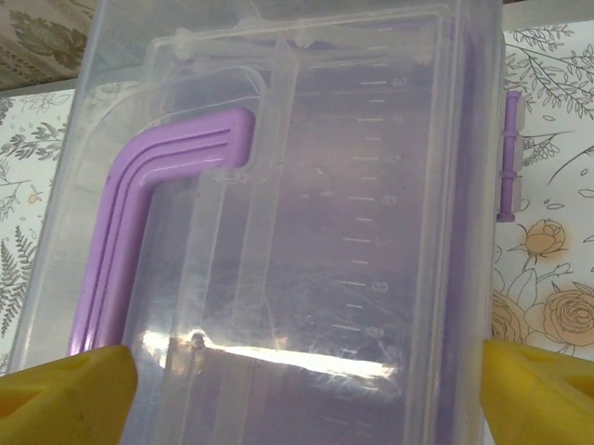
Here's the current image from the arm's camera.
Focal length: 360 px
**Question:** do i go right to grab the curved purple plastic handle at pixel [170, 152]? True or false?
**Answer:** false

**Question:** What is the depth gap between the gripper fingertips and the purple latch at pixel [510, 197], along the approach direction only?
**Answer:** about 0.082 metres

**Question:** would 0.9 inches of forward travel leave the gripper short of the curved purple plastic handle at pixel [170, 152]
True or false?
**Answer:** true

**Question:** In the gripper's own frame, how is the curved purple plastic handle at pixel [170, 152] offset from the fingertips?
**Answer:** left by 0.040 metres / up by 0.044 metres / forward by 0.040 metres

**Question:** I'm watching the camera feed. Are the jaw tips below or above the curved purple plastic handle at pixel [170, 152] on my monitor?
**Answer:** below

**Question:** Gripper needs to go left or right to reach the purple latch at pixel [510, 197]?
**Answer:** right

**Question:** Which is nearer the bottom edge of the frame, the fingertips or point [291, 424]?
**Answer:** point [291, 424]

